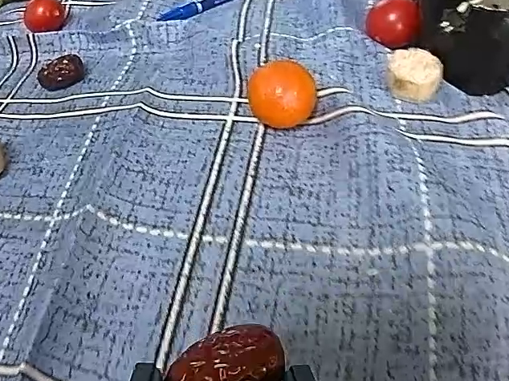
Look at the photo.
Question: To widen the gap between the cherry tomato near (396, 16) and the orange near (280, 88) by nudging only the orange near (280, 88), which side of the orange near (280, 88) do you touch, right or left, in the camera's view?
Answer: right

Question: With y growing downward, would a filter keeping objects whose y is smaller than the y of the cherry tomato near (396, 16) keep the orange near (280, 88)?
Answer: no

